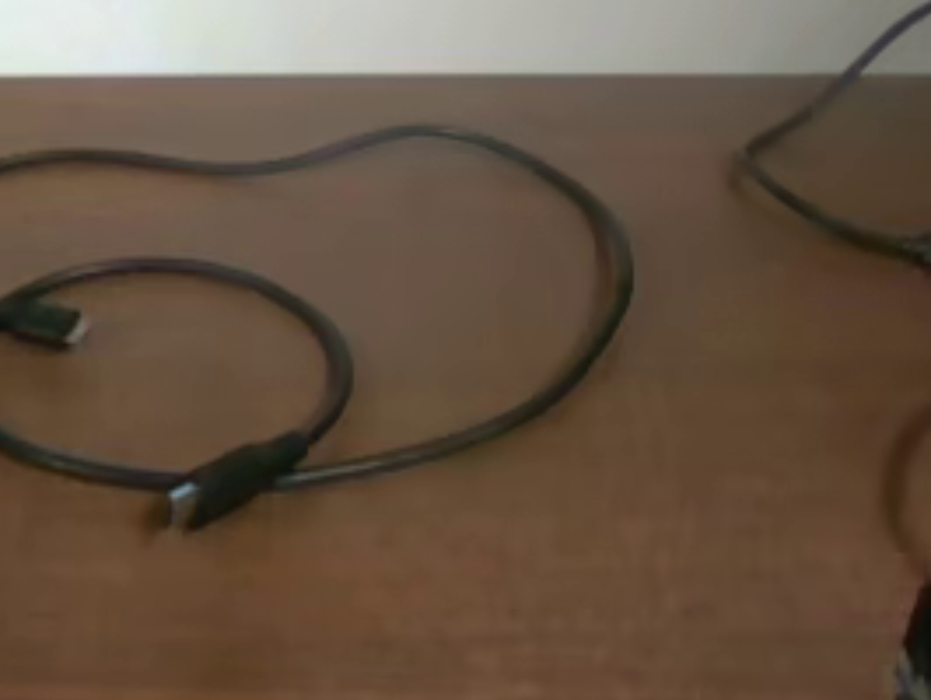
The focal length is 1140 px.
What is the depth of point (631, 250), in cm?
47.5
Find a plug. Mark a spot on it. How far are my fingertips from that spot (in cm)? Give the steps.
Where the fingertips would meet: at (351, 643), depth ~ 9.5 cm
Plug: at (236, 477), depth ~ 33.9 cm
Ahead = object depth - fingertip depth = 33.9 - 9.5 = 24.4 cm
Right of the fingertips ~ -3.5 cm
Down from the fingertips ~ 4.0 cm
Straight-line distance = sqrt(ahead**2 + right**2 + down**2) = sqrt(24.4**2 + (-3.5)**2 + 4.0**2) = 25.0 cm
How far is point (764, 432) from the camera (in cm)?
37.7
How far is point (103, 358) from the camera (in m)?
0.403
